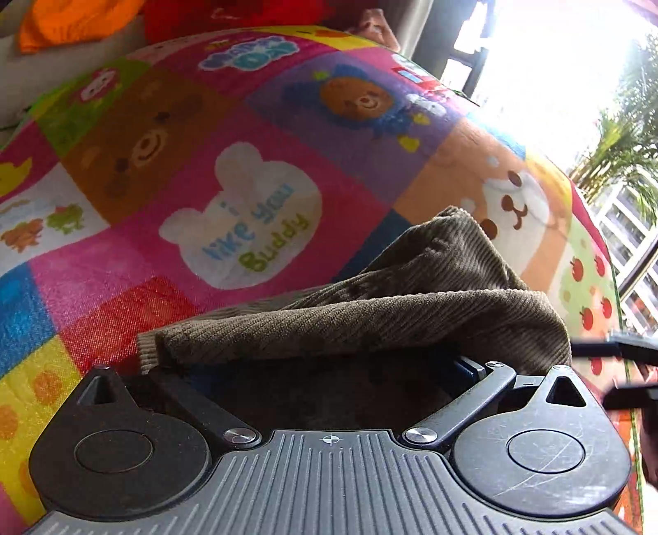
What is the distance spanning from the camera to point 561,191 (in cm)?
33.5

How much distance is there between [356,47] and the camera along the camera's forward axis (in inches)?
15.73

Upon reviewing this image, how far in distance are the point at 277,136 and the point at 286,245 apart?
116 mm

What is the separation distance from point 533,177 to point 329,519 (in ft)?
1.371

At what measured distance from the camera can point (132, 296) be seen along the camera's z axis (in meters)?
0.193

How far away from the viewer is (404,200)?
28.4 centimetres

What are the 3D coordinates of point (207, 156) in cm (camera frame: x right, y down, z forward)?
(-12.8, -12.2, 28.8)

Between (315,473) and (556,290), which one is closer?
(315,473)

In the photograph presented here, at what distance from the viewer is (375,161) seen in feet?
0.939

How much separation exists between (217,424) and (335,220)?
0.764ft

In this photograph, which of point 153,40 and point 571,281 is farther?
point 153,40

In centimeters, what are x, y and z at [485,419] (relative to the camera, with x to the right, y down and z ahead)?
(4.0, 3.8, 6.7)

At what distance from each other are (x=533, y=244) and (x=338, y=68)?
0.314 metres

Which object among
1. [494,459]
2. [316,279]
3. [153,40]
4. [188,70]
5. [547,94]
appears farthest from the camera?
[547,94]

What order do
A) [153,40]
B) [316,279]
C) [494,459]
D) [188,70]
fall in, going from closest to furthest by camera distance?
[494,459], [316,279], [188,70], [153,40]

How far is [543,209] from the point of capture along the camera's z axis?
30.6cm

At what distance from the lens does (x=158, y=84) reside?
307 mm

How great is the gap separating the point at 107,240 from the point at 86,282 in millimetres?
62

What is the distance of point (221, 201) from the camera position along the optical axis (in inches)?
11.14

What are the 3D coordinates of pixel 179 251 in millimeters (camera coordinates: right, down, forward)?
(-132, -19, 248)

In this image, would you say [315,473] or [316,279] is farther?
[316,279]

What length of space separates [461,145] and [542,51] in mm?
2436

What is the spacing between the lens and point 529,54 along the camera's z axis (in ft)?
5.192
